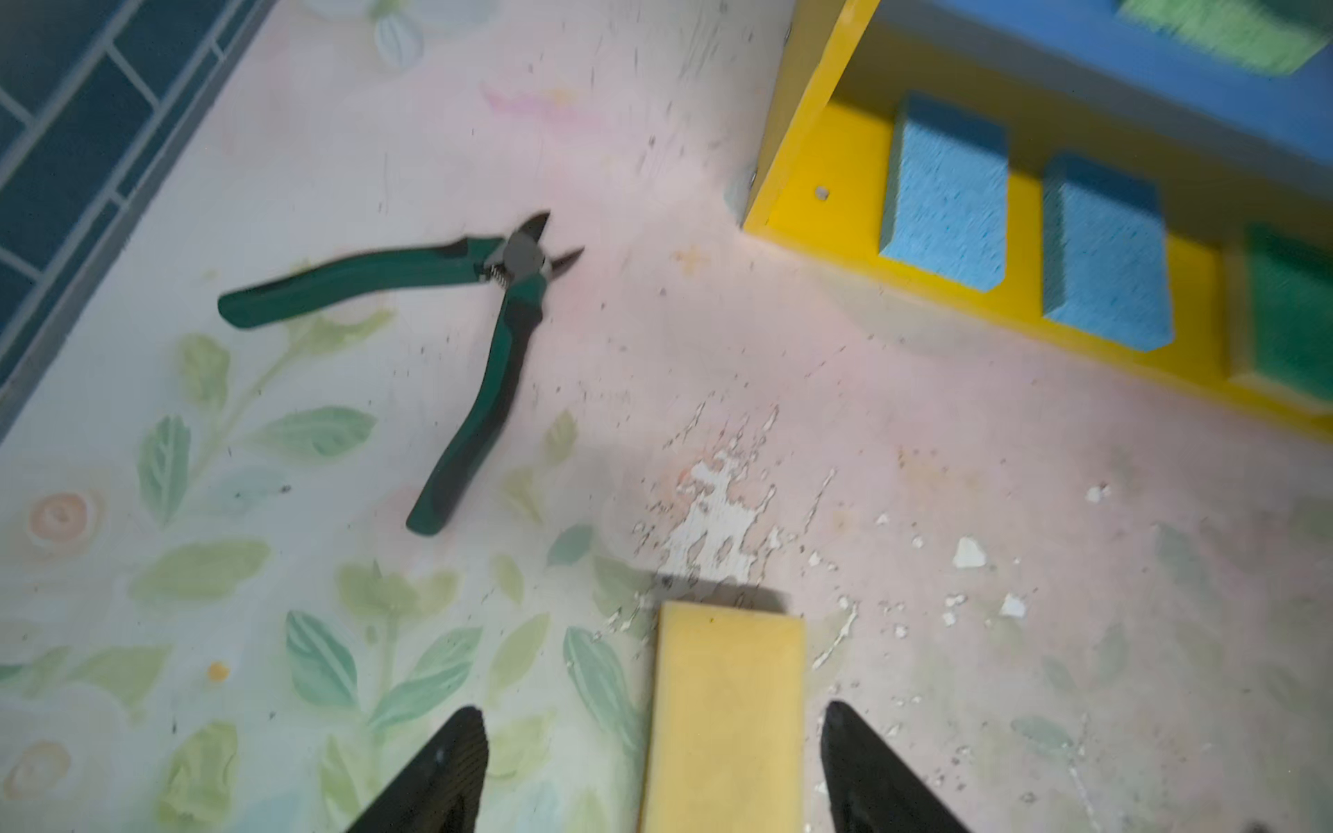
Q1. If the light blue sponge near (x=946, y=203) and the pale yellow sponge near (x=724, y=750) swapped places, which one would move leftward in the picture, the pale yellow sponge near (x=724, y=750) or the light blue sponge near (x=946, y=203)?
A. the light blue sponge B. the pale yellow sponge
A1. A

Q2. To push the light blue sponge near (x=946, y=203) toward the pale yellow sponge near (x=724, y=750), should I put my hand on the right or left side of the light blue sponge near (x=946, y=203), as seen from the camera?
A. left B. right
A2. B

Q3. Reading the image from its top edge downward, does the pale yellow sponge near (x=724, y=750) come before the light blue sponge near (x=946, y=203)?
A. yes B. no
A3. B

